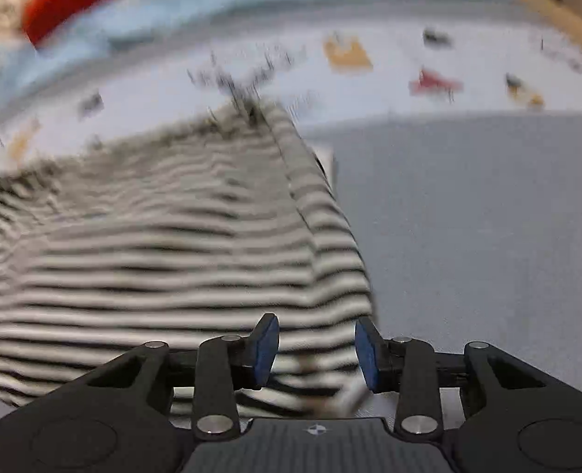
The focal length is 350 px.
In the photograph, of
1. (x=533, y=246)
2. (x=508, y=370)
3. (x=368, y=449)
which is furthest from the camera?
(x=533, y=246)

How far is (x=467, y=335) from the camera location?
21.8 cm

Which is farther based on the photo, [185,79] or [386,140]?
[185,79]

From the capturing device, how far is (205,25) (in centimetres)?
62.0

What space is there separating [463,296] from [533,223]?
108mm

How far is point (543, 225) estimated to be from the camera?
0.255 meters

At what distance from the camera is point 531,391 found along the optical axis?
0.182ft

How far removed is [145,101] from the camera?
469mm

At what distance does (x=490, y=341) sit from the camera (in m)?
0.212

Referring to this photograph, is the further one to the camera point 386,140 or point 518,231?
point 386,140

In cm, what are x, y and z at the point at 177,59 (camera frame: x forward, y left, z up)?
(53.9, 20.6, 31.1)

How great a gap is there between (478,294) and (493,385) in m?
0.198

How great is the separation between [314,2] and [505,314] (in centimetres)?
69.0

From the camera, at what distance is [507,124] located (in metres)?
0.334

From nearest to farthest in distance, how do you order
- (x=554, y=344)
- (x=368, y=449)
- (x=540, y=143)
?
(x=368, y=449) < (x=554, y=344) < (x=540, y=143)

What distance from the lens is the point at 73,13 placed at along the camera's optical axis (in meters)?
0.631

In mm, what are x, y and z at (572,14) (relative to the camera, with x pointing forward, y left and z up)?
(475, -632, 525)

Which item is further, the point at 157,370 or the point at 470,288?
the point at 470,288

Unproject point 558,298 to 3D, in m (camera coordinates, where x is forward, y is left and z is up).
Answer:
(0.217, -0.213, -0.049)

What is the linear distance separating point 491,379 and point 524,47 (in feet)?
2.101

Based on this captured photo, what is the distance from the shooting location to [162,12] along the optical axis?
25.02 inches

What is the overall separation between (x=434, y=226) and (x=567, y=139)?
0.242m

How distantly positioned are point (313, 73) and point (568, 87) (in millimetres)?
396
